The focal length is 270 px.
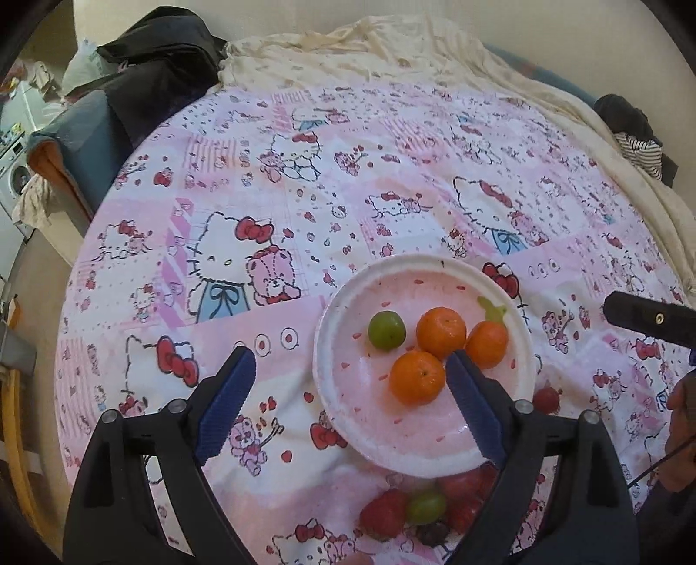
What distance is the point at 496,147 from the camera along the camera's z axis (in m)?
0.42

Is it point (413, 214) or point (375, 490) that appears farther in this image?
point (413, 214)

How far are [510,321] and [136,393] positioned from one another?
1.148ft

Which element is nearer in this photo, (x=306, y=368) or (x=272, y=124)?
(x=306, y=368)

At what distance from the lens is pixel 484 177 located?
1.152 ft

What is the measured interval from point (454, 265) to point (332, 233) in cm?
12.9

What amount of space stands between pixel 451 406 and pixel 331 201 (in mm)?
251

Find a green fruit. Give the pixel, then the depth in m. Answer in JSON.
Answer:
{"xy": [386, 330], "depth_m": 0.210}

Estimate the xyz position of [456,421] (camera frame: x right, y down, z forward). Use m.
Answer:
(0.090, 0.121, 0.190)

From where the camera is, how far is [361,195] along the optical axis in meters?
0.32

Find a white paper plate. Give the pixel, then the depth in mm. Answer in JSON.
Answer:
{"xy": [349, 300], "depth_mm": 229}

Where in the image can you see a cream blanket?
(392,48)

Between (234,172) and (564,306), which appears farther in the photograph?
(234,172)

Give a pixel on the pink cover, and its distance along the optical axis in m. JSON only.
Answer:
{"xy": [303, 218], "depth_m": 0.285}

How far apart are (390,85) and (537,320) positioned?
2.360 ft

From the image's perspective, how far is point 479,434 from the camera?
7.1 centimetres

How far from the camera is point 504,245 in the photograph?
0.28 m

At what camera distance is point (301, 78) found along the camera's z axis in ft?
2.15

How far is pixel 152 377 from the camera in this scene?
170mm

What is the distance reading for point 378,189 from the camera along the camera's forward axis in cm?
32.9

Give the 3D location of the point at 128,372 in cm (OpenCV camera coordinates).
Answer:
(-19.3, 8.2, 16.3)
